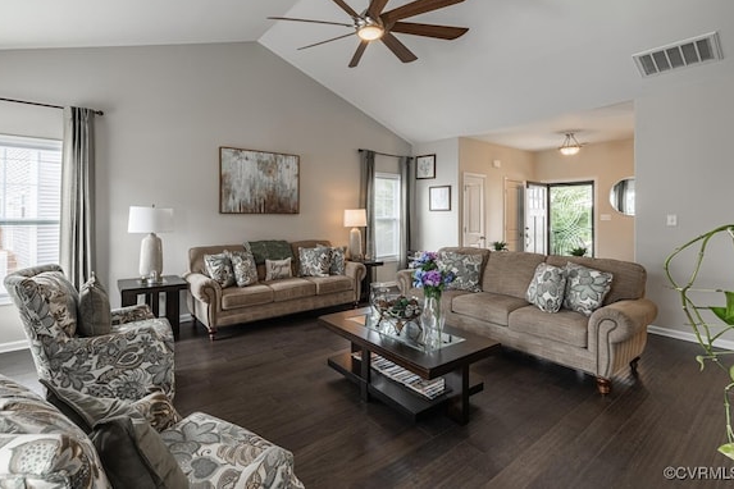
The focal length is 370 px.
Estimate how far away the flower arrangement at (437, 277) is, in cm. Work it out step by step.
Edges: (415, 258), (446, 289)
Actual size ≈ 30.2 cm
Size in the image = √((446 − 415)² + (289 − 258)²) = 44 px
Depth = focal length × actual size ÷ size in the image = 370 × 30.2 ÷ 44 = 254.0 cm
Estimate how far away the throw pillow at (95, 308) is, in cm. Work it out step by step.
Edges: (92, 272), (92, 336)
Actual size ≈ 40.5 cm
Size in the image = 336 − 272 = 64 px
Depth = focal length × actual size ÷ size in the image = 370 × 40.5 ÷ 64 = 234.1 cm
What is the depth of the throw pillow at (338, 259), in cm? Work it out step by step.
Edges: (338, 247), (337, 275)
Actual size ≈ 38.2 cm
Size in the image = √((338 − 337)² + (275 − 247)²) = 28 px
Depth = focal length × actual size ÷ size in the image = 370 × 38.2 ÷ 28 = 504.8 cm
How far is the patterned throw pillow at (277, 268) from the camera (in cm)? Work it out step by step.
Edges: (265, 269), (292, 269)
Actual size ≈ 33.5 cm
Size in the image = 292 − 265 = 27 px
Depth = focal length × actual size ÷ size in the image = 370 × 33.5 ÷ 27 = 459.1 cm
